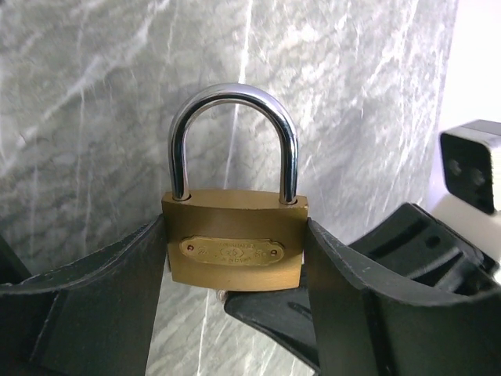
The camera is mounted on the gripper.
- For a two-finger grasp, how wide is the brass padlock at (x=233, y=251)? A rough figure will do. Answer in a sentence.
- The width of the brass padlock at (x=233, y=251) is 5 cm.
